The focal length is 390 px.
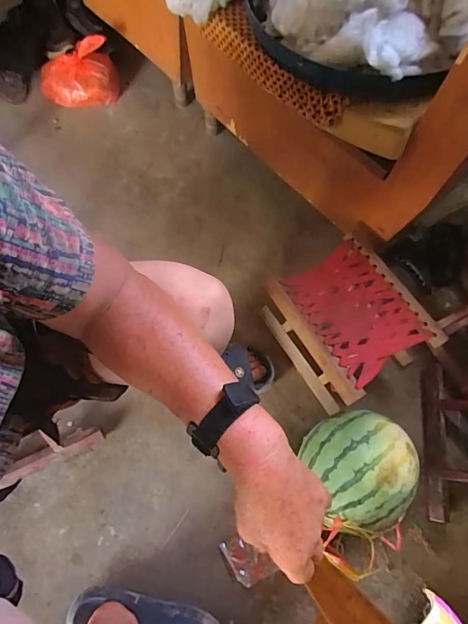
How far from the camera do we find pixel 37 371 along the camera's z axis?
471 millimetres

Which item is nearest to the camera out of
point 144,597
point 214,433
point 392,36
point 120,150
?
point 214,433

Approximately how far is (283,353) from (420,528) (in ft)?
1.424

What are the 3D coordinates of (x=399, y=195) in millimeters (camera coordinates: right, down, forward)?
(300, -210, 710)

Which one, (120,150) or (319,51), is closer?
(319,51)

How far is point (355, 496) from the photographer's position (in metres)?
0.629

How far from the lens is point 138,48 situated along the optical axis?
114.9 centimetres

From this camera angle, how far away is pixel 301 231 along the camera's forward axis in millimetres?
1057

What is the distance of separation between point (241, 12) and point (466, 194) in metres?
0.620

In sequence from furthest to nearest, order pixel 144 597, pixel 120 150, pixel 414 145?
pixel 120 150 > pixel 144 597 > pixel 414 145

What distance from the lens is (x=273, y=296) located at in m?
0.778

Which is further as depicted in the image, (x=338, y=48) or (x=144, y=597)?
(x=144, y=597)

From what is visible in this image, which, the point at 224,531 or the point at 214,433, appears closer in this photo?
the point at 214,433

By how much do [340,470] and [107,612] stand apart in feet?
1.535

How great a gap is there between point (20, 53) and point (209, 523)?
1445 millimetres

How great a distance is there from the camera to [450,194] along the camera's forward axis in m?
0.918

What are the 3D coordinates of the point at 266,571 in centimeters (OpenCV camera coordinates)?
(6.1, 48.8, 73.8)

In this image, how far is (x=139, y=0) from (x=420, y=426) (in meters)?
1.206

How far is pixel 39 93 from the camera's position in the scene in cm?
118.9

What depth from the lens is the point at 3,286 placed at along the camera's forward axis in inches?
10.32

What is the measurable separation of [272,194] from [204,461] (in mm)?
716

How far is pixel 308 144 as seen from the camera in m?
0.812

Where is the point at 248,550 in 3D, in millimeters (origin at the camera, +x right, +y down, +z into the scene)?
(28, 455, 748)
